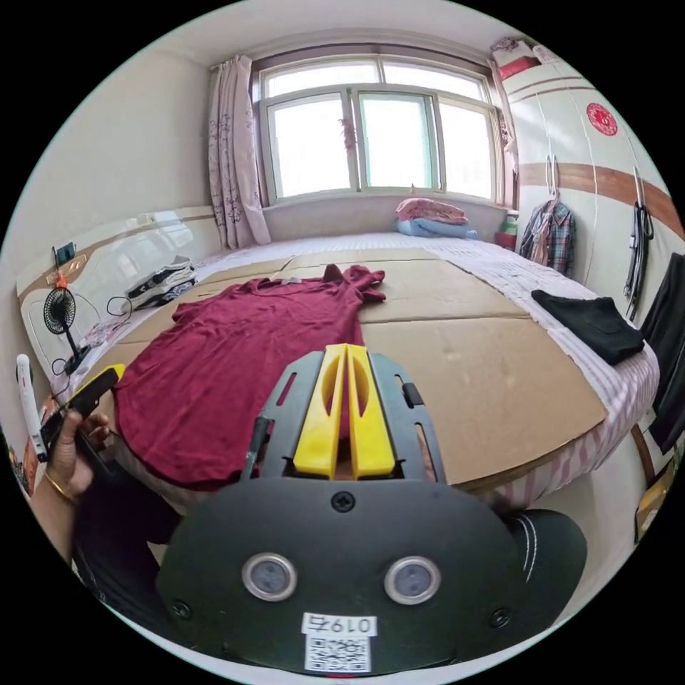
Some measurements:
1. Find the depth of the surface at x=458, y=394. [inches] Leave out the unit.
7.6
2. Estimate how far the surface at x=346, y=228 lies from the surface at x=188, y=288 in the physical scene. [inches] Leave out the unit.
63.3
3. Estimate depth: the surface at x=188, y=288. [inches] Leave out the unit.
32.2
4. Of the two, the surface at x=241, y=194 and the surface at x=493, y=294, which is closest to the camera?
surface at x=493, y=294
5. Find the depth of the surface at x=346, y=228. [inches] Leave out the unit.
72.7
